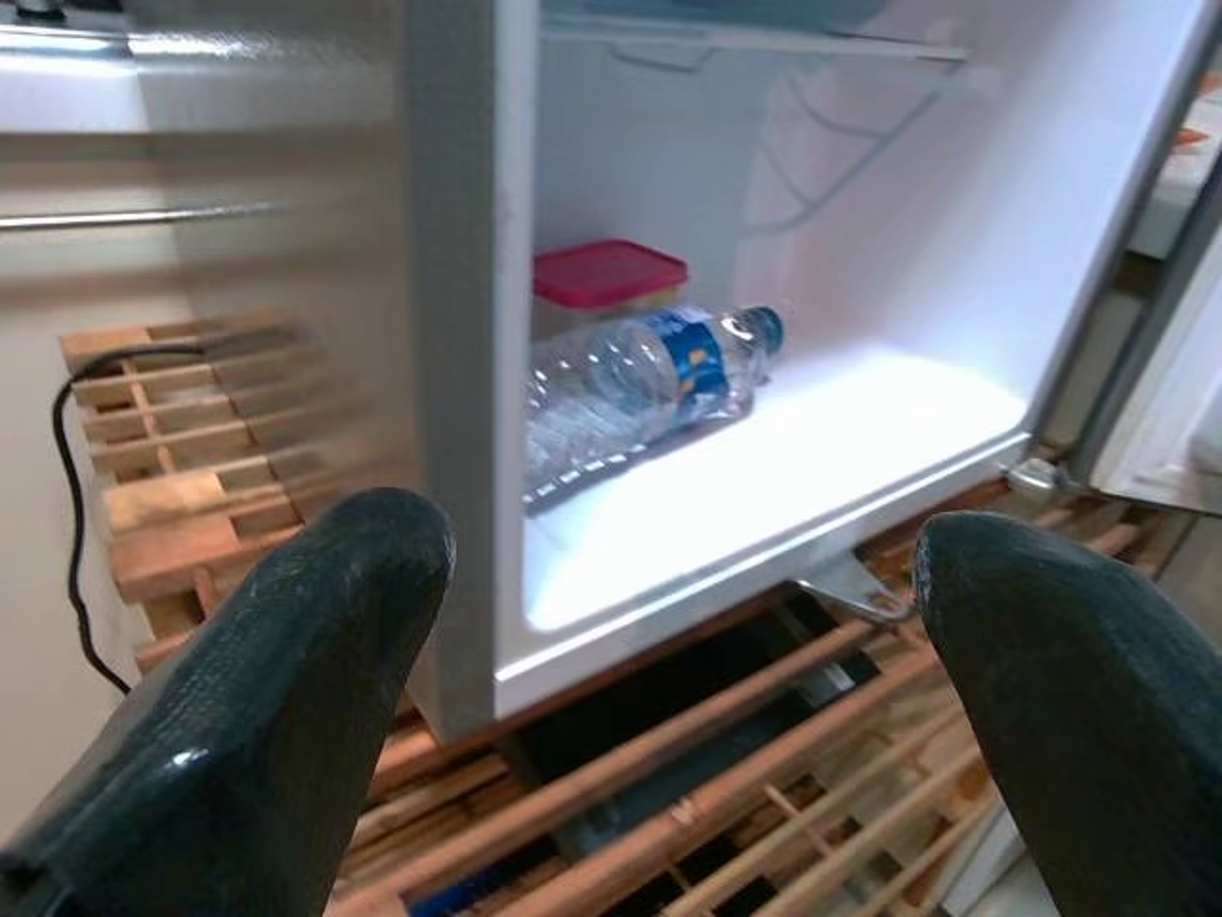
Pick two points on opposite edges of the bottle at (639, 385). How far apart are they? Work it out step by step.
Physical size ≈ 6.9 cm
Endpoints: (609, 321), (669, 449)
Size in pixels = √((669 - 609)² + (449 - 321)²) = 141 px
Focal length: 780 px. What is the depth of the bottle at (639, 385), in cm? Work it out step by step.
Depth = focal length × physical size / size in pixels = 780 × 6.9 / 141 = 38.2 cm
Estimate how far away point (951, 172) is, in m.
0.457
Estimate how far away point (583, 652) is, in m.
0.289
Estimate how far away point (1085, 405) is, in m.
0.445
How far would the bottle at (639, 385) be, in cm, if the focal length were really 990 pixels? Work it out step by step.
Depth = focal length × physical size / size in pixels = 990 × 6.9 / 141 = 48.4 cm
